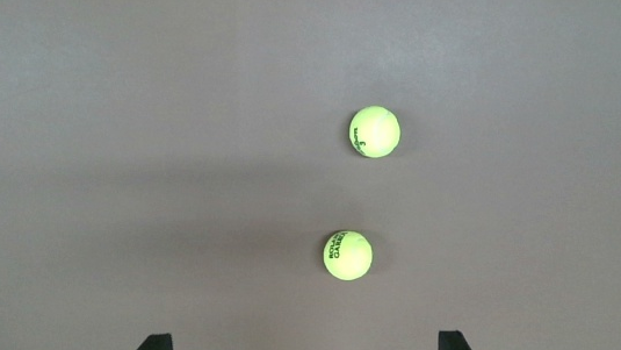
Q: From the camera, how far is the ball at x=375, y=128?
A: Approximately 57.4 centimeters
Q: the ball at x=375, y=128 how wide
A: Approximately 6.4 centimeters
